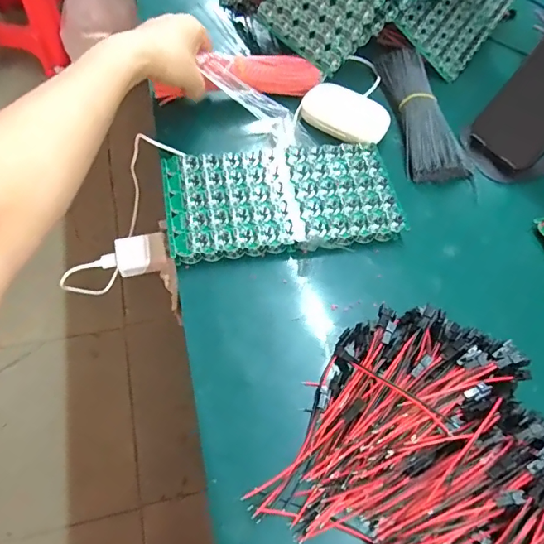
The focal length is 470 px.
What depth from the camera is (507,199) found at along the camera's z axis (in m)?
0.47

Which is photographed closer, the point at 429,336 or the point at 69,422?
the point at 429,336

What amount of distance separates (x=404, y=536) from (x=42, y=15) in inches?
64.81

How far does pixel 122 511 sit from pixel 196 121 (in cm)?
76.3

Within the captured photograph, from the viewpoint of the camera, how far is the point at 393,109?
519mm

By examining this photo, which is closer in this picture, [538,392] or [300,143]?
[538,392]

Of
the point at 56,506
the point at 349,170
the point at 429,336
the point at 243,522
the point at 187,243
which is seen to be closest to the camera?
the point at 243,522

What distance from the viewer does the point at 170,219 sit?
40.9cm

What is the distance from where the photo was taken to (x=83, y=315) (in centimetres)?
107.0

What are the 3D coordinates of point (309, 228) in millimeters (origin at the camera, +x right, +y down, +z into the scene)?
(33, -38, 411)

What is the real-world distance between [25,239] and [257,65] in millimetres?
310

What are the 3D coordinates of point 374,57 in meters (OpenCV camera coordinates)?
(0.120, -0.251, 0.552)

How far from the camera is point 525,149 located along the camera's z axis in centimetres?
46.3

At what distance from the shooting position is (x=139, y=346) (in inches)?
42.31

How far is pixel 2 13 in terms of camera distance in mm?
1662

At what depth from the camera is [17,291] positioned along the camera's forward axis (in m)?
1.16

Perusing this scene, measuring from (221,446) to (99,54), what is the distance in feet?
1.03

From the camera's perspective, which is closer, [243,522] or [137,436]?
[243,522]

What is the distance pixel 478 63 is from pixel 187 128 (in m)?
0.36

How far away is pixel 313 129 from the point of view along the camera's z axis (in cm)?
48.7

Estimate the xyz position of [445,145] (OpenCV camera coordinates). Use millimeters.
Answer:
(170, -124, 459)

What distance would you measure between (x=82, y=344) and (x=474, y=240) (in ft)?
2.94

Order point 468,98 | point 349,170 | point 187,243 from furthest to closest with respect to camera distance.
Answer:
point 468,98, point 349,170, point 187,243
